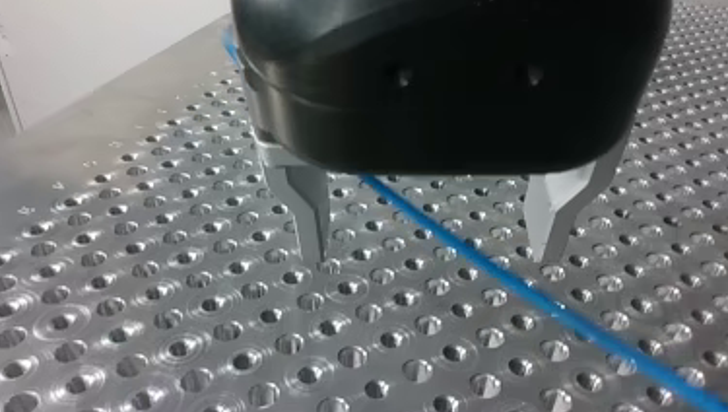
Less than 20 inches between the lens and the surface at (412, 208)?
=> yes
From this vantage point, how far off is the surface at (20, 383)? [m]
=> roughly 0.167 meters
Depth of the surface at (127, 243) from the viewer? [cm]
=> roughly 22.2 centimeters
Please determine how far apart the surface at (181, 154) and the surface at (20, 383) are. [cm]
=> roughly 13.6 centimeters
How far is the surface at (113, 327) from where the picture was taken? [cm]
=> roughly 18.6 centimeters
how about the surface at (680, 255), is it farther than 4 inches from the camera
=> yes
